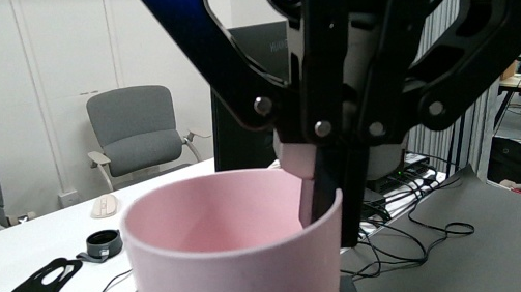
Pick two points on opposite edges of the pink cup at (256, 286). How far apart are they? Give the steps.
Actual span ≈ 5.7 cm
Edges: (137, 286), (338, 286)
Span in pixels = 338 − 137 = 201 px
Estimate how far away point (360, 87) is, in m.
0.127
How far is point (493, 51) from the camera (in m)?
0.126
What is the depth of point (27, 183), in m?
2.009
